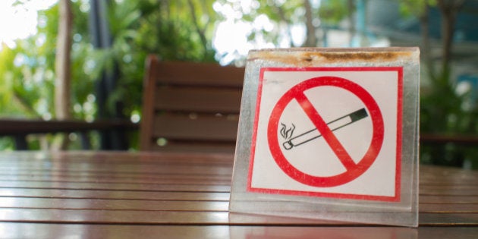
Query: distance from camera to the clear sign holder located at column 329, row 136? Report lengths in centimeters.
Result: 48.1
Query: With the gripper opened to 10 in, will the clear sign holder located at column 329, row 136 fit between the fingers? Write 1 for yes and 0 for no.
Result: 1
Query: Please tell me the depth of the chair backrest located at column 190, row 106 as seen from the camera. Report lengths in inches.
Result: 59.3
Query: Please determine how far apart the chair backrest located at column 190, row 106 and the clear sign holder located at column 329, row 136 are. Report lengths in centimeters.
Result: 104.3
